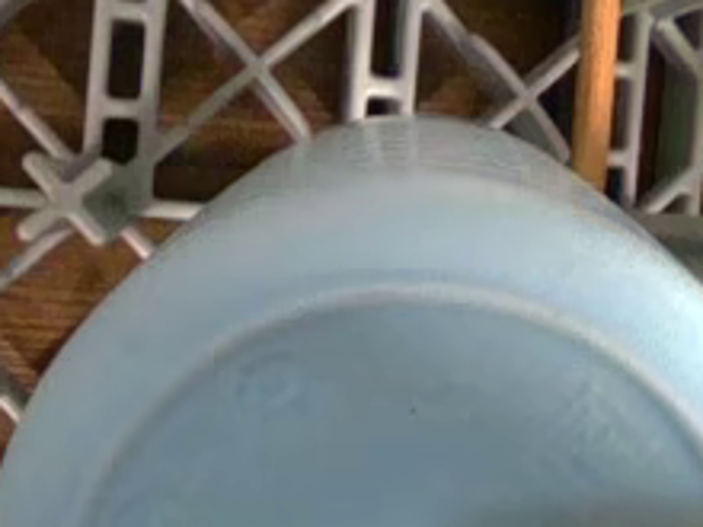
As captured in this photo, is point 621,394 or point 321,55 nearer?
point 621,394

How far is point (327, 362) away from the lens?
0.063 metres

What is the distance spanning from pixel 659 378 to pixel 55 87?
162 mm

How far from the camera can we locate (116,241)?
20.5cm

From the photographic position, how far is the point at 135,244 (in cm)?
20.2

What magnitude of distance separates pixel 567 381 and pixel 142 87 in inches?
5.96

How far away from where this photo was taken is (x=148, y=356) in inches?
2.52

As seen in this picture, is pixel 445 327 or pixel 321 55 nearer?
pixel 445 327

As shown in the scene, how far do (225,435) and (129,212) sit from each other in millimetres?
142

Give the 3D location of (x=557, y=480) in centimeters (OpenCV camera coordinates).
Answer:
(1.3, 1.3, 6.4)

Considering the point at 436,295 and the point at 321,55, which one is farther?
the point at 321,55

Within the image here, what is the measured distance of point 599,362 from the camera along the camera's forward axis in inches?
2.53

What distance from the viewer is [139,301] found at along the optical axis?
0.214ft

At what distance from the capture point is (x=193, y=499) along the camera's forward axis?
0.210 feet

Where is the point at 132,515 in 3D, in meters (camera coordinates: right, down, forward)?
(-0.013, 0.015, 0.064)

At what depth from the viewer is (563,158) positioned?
211 mm

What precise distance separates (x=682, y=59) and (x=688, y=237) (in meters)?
0.061

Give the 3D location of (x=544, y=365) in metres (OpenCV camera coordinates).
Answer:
(0.012, 0.006, 0.064)

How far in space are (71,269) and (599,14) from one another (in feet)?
0.384

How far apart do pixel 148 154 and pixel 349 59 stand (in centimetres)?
4.4

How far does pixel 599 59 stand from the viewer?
0.207m
